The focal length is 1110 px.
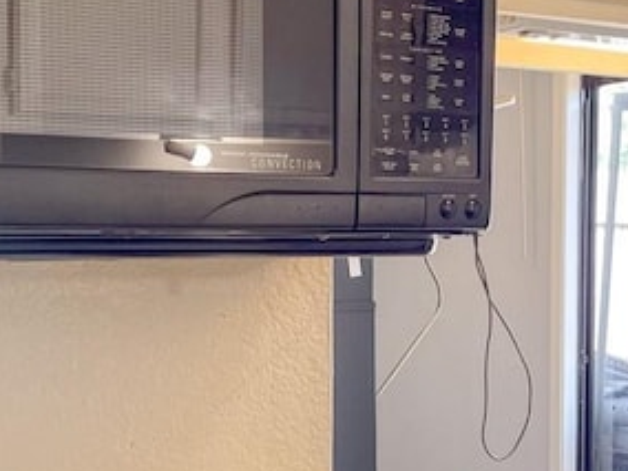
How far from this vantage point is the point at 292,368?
1246 millimetres

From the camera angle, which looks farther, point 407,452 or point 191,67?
point 407,452

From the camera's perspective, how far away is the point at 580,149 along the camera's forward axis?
149 inches

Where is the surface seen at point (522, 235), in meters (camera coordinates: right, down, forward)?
(0.74, 0.00, 3.89)

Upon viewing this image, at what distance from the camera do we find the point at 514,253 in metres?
3.94

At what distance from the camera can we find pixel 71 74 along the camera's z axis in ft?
2.77

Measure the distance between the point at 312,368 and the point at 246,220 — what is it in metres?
0.40

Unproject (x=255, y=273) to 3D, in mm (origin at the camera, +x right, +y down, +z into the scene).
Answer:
(-64, 42, 1219)

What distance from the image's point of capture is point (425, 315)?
172 inches

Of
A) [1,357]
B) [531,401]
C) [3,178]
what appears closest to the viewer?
[3,178]

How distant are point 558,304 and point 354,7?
9.65 ft

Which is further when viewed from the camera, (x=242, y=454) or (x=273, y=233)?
(x=242, y=454)

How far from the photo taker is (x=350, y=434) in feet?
14.3

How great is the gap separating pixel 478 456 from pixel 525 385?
0.38m

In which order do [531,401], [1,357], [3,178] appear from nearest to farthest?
1. [3,178]
2. [1,357]
3. [531,401]

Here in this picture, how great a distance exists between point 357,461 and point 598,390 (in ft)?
3.49

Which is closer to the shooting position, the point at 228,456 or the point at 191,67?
the point at 191,67

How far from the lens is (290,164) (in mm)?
916

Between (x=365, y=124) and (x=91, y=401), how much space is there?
422mm

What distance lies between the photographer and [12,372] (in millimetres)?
1091

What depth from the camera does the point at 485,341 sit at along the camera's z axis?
4.03 meters

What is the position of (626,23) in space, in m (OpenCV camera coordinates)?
(0.36, -0.24, 1.27)

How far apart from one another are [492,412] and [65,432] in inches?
120
